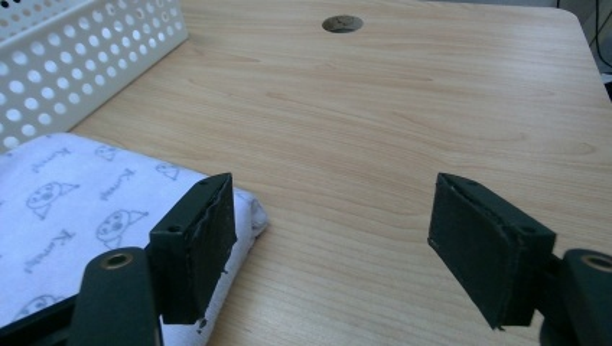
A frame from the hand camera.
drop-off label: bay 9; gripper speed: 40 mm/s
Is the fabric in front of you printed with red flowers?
No, with grey cartoon animal faces and writing.
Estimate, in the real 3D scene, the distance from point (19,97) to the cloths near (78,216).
approx. 12.9 cm
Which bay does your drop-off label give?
Bay 9
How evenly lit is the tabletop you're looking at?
It is lit fairly softly, with no harsh shadows across it.
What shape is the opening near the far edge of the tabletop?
The opening is round.
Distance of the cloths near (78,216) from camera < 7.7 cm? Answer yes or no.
no
